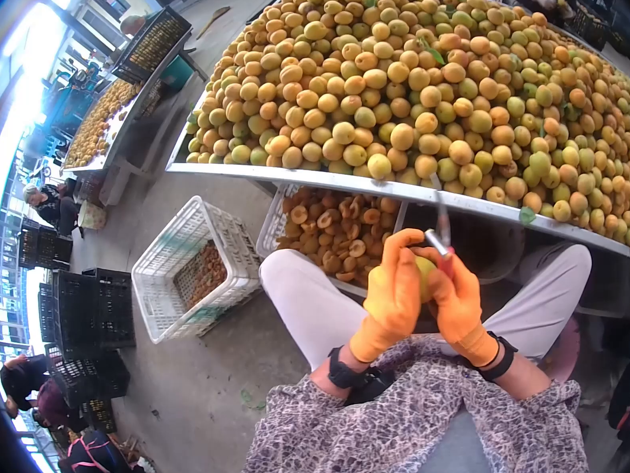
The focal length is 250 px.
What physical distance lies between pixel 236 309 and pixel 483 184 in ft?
3.021

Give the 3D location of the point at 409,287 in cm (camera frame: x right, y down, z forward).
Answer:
(9.3, 5.1, 22.6)

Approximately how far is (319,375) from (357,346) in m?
0.086

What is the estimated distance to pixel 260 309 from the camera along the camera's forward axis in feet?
2.857

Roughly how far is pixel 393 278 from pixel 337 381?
6.50 inches

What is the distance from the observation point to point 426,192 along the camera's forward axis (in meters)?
0.385

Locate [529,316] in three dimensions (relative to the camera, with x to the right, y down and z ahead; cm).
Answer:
(39.4, 15.1, 30.3)

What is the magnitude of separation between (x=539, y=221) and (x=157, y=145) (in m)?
1.697

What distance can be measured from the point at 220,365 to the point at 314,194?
0.820 meters

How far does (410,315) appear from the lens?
0.231 meters

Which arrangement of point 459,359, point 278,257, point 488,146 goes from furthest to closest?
point 278,257
point 488,146
point 459,359

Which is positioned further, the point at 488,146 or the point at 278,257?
the point at 278,257

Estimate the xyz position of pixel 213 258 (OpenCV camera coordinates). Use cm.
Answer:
(-43.8, 9.2, 98.6)

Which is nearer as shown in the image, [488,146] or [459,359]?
[459,359]

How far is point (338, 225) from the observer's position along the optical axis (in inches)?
26.10

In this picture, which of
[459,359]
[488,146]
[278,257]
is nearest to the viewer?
[459,359]

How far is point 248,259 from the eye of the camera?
85.3 centimetres

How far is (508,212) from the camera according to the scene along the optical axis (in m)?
0.332

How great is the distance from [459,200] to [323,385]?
36.7cm

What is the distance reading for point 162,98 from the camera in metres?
1.436

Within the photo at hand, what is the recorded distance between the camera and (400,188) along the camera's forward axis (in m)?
0.402

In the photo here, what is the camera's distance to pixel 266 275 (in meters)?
0.516
